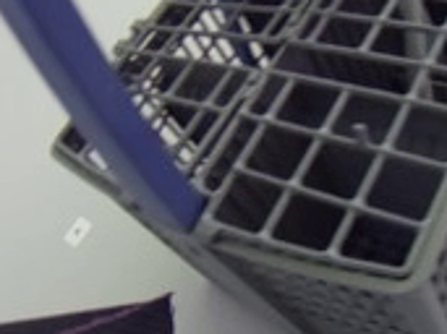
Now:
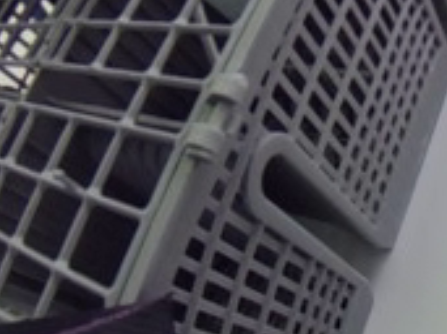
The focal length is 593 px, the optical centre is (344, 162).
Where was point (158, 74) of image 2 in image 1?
[434, 64]
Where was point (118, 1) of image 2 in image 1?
[367, 2]
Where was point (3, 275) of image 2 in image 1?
[280, 211]
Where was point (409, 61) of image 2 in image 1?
out of view
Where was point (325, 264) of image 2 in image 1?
out of view
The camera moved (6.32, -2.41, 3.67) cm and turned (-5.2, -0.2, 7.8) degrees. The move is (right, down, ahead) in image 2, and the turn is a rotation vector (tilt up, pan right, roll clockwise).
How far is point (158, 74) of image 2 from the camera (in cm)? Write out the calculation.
In image 1: (434, 64)
Lens distortion: too large to triangulate
Estimated depth ≈ 13.0 cm
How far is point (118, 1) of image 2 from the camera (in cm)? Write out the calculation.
In image 1: (367, 2)
Lens distortion: too large to triangulate
Estimated depth ≈ 15.3 cm
